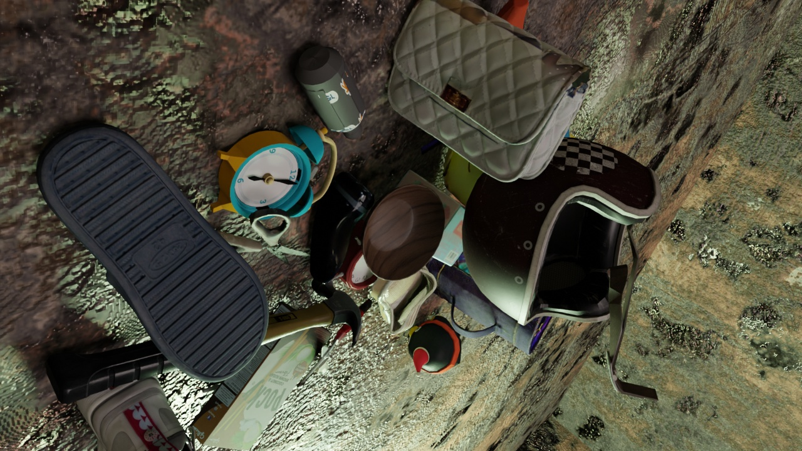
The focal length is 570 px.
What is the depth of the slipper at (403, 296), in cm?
85.8
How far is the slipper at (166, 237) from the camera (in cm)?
49.2
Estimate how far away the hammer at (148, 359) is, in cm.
60.4
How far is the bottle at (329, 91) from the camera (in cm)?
55.0
